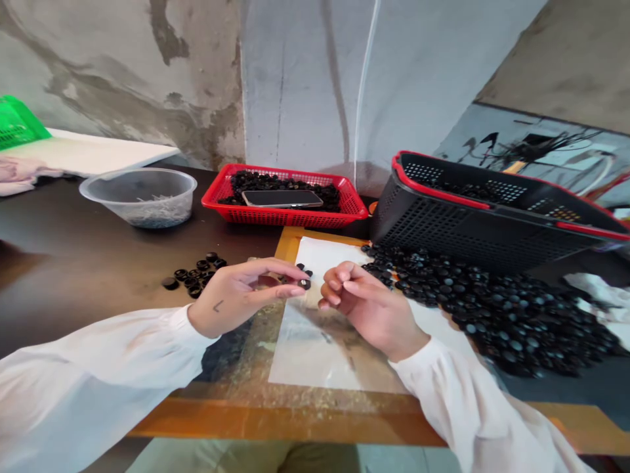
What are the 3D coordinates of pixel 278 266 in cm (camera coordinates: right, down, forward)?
(-3.7, 4.0, 20.9)

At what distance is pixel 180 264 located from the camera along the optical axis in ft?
1.019

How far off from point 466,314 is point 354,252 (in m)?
0.211

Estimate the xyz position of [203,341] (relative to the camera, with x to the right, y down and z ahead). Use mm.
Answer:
(-102, 128, 191)

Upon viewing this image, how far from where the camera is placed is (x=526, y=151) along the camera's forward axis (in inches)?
23.85

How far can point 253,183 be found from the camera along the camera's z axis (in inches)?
18.91

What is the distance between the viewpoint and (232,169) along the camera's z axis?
480mm

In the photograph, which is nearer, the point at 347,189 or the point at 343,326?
the point at 343,326

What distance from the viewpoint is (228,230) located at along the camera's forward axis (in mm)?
423

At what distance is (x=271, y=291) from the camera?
0.670ft

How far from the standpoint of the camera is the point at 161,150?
61.8 cm

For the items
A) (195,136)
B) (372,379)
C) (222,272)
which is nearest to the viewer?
(222,272)

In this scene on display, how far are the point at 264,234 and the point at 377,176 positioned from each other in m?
0.381

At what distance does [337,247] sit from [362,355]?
0.733ft

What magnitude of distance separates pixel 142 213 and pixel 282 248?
23.7cm

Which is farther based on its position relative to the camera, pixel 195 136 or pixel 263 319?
pixel 195 136

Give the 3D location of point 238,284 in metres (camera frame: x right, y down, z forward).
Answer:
(-0.074, 0.062, 0.201)

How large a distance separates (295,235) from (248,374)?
0.282 m

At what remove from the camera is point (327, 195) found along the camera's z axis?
0.521m

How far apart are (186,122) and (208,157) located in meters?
0.128

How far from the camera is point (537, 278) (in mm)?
423

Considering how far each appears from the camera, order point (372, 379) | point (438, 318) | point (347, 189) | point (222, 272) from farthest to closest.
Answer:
1. point (347, 189)
2. point (438, 318)
3. point (372, 379)
4. point (222, 272)

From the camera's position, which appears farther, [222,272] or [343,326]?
[343,326]
